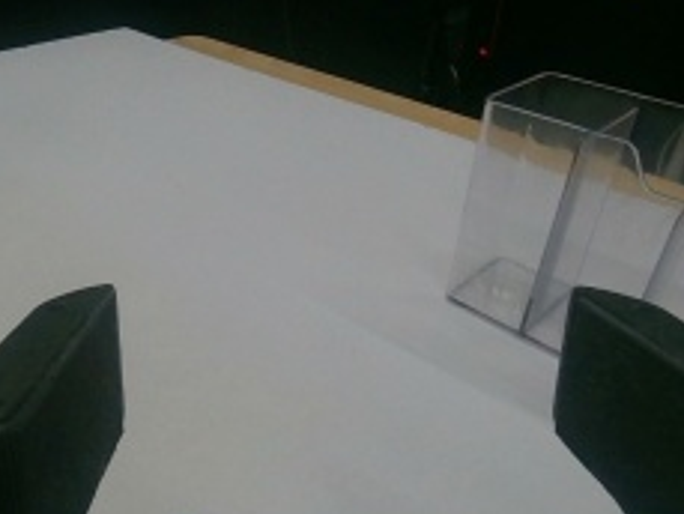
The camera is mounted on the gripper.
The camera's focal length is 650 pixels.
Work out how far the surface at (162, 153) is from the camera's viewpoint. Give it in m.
0.444 m, roughly.
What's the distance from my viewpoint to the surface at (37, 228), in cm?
I'd say 34.5 cm.
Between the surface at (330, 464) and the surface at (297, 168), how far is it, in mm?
My estimate is 254 mm.
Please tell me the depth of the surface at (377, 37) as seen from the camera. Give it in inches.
I'd say 66.7 in.
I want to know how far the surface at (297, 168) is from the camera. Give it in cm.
Roughly 44.4 cm.
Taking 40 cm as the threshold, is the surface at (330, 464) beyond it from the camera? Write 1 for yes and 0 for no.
0
